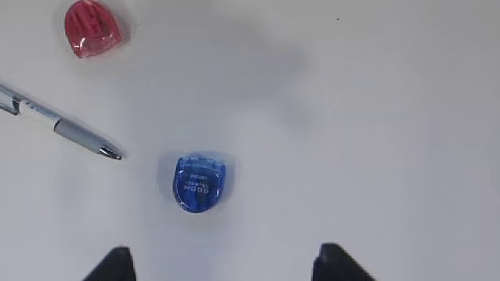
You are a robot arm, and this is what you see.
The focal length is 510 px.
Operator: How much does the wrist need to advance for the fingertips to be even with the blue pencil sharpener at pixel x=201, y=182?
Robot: 229 millimetres
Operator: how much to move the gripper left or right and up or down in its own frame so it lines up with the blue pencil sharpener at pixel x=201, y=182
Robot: 10 millimetres left / 100 millimetres down
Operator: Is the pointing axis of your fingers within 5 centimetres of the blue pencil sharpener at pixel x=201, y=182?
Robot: No
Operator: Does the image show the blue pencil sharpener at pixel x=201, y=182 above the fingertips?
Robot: Yes
